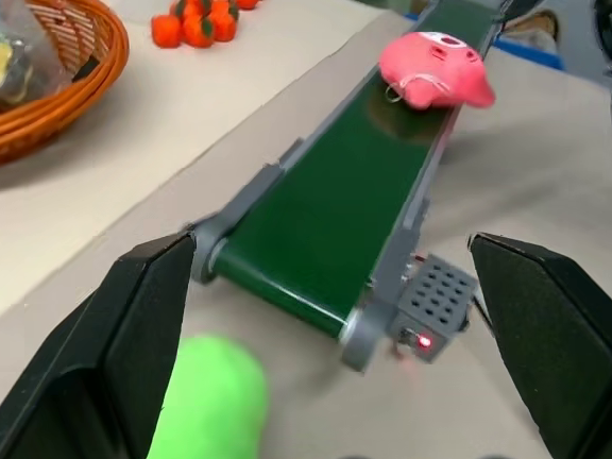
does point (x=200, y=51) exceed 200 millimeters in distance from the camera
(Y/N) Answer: Y
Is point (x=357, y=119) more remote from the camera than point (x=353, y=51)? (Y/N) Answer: N
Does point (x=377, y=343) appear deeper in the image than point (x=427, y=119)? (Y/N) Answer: N
